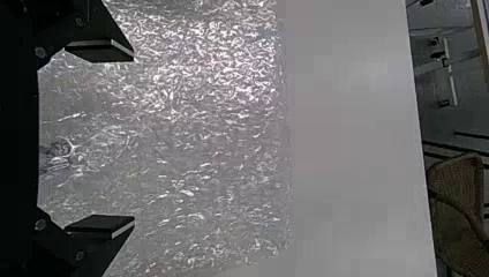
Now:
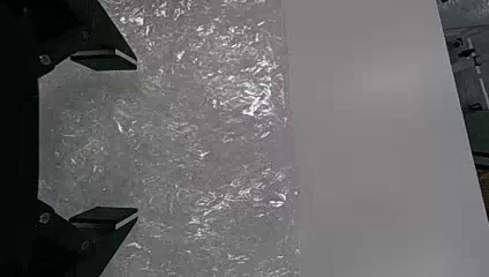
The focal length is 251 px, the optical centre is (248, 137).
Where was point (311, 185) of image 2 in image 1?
[296, 162]
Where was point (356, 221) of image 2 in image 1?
[328, 191]
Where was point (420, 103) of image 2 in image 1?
[385, 101]
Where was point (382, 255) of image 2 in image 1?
[345, 218]
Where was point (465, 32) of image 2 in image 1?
[442, 32]
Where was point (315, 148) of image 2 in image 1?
[300, 133]
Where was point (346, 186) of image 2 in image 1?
[322, 164]
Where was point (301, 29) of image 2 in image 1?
[295, 36]
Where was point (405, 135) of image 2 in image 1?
[371, 127]
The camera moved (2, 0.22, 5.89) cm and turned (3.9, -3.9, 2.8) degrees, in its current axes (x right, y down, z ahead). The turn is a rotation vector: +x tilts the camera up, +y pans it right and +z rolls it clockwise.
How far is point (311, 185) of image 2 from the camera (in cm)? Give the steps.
Match in image 1: (296, 162)
Lens distortion: small
Without the rotation = (296, 162) rotated by (-3.9, 3.9, -2.8) degrees = (316, 177)
Disparity in y = 177 - 185 = -8 px, too small to triangulate
Estimated depth ~ 22.6 cm
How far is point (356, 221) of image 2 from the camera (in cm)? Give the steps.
Match in image 1: (328, 191)
Lens distortion: small
Without the rotation = (328, 191) rotated by (-3.9, 3.9, -2.8) degrees = (352, 206)
Disparity in y = 206 - 221 = -15 px
Pixels from centre = 206 - 137 = 69 px
Depth = (focal length * move down - pixels from centre * move ahead) / disparity = (251 * 0.22 - 69 * 5.89) / (-15) = (55.22 - 406.41) / (-15) = -351.19 / (-15) = 23.4 cm
